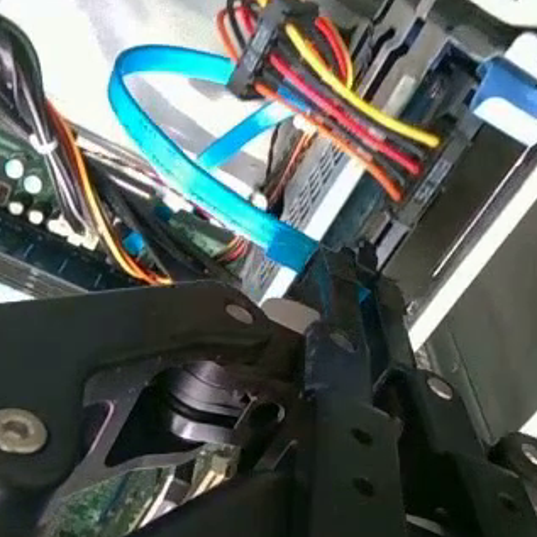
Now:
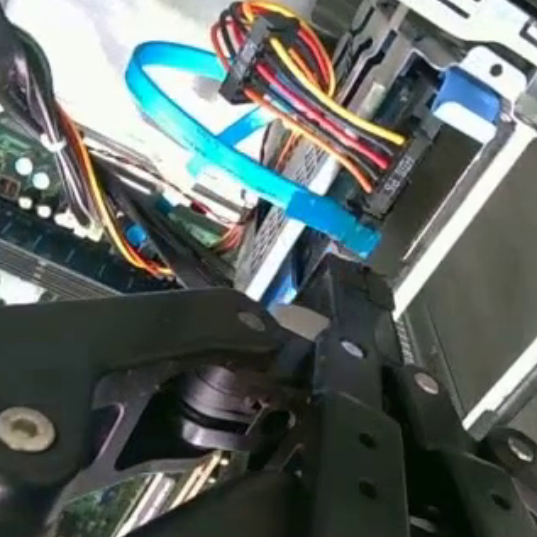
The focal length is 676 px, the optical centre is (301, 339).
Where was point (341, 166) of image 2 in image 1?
[364, 171]
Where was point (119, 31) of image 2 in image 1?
[116, 23]
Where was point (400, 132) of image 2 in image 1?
[434, 133]
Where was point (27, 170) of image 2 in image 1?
[18, 173]
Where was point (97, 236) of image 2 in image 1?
[92, 244]
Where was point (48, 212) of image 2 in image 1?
[40, 218]
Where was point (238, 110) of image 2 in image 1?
[246, 108]
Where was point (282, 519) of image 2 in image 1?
on the gripper
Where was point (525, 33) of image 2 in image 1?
out of view
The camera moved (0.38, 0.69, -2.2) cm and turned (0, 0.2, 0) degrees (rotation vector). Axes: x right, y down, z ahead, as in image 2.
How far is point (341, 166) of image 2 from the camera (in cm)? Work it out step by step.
Match in image 1: (364, 171)
Lens distortion: small
Corrected for the turn = (364, 171) rotated by (0, -0.2, 0) degrees = (362, 171)
Disparity in x = 362 - 341 = 21 px
Pixels from centre = 362 - 301 = 61 px
Depth = (focal length × move right - pixels from centre × move ahead) / disparity = (676 × 0.38 - 61 × (-2.2)) / 21 = (256.88 - (-134.2)) / 21 = 391.08 / 21 = 18.6 cm
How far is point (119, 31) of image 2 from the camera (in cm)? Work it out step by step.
Match in image 1: (116, 23)
Lens distortion: small
Corrected for the turn = (116, 23) rotated by (0, -0.2, 0) degrees = (113, 23)
Disparity in y = 23 - 31 = -8 px, too small to triangulate
Estimated depth ≈ 30.3 cm
